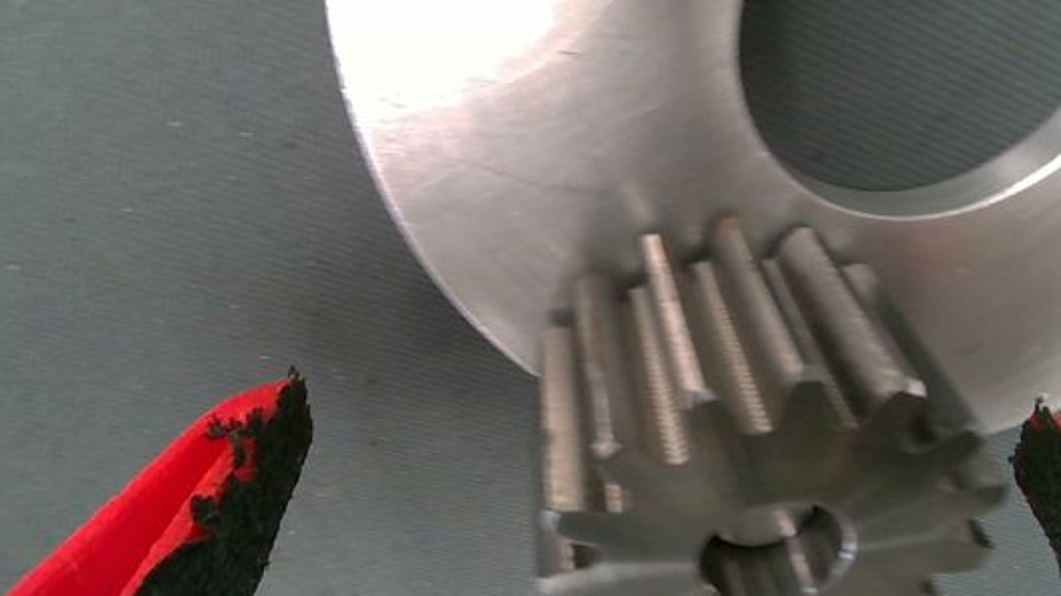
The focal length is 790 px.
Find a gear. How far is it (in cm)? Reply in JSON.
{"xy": [760, 498], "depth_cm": 7.8}
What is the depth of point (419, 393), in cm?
11.9
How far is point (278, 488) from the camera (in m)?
0.090
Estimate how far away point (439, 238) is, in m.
0.098
